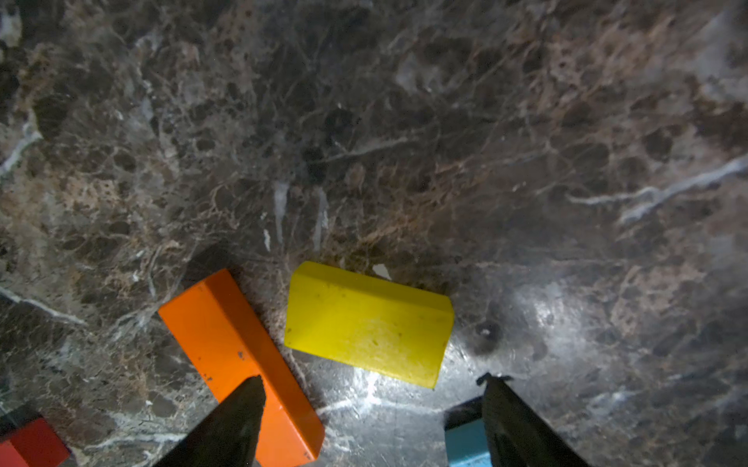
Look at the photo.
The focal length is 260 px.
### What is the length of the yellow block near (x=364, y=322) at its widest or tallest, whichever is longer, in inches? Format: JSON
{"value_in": 2.3}

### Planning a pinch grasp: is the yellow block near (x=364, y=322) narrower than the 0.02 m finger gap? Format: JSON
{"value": false}

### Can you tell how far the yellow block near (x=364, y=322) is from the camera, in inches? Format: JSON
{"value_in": 3.8}

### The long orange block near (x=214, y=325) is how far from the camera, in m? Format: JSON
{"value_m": 0.107}

